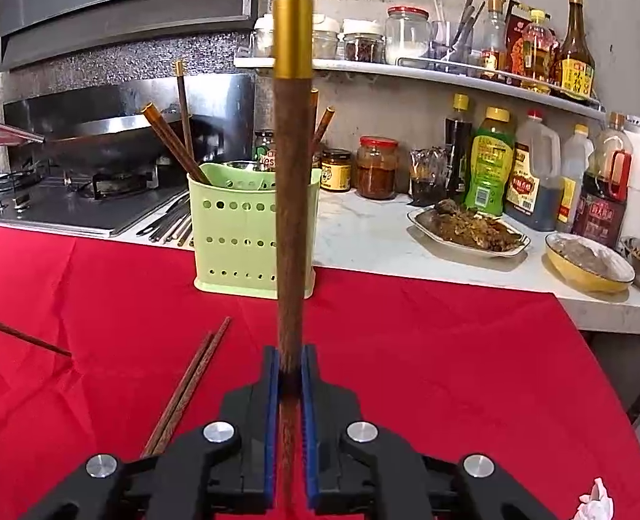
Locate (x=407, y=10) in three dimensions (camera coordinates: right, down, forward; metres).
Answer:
(0.183, -0.490, 0.615)

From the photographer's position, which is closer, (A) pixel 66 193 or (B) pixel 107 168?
(B) pixel 107 168

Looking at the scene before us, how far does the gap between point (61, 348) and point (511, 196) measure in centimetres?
88.3

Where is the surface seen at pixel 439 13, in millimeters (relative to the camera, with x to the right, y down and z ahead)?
(248, -487, 609)

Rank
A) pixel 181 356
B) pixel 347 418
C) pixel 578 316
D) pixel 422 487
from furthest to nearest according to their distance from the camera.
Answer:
pixel 578 316 > pixel 181 356 > pixel 347 418 > pixel 422 487

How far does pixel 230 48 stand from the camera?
785 millimetres

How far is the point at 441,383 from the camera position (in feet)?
1.05

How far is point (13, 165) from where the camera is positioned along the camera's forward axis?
98.7cm

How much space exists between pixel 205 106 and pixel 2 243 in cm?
57.4

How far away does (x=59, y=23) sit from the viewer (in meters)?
0.73

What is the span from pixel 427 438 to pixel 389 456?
226 mm

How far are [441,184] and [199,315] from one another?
2.008 ft

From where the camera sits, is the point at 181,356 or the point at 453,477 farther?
the point at 181,356

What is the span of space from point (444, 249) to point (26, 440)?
1.987 ft

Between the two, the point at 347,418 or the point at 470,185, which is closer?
the point at 347,418

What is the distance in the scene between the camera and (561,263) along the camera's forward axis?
1.705ft

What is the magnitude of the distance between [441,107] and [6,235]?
3.107 feet

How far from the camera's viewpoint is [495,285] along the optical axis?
501mm

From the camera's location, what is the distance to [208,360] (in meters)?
0.32

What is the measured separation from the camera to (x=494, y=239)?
581 millimetres

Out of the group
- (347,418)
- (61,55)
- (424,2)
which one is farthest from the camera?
(61,55)

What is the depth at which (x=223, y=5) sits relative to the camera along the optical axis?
708 millimetres

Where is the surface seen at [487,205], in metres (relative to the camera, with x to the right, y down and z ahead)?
(0.380, -0.122, 0.793)
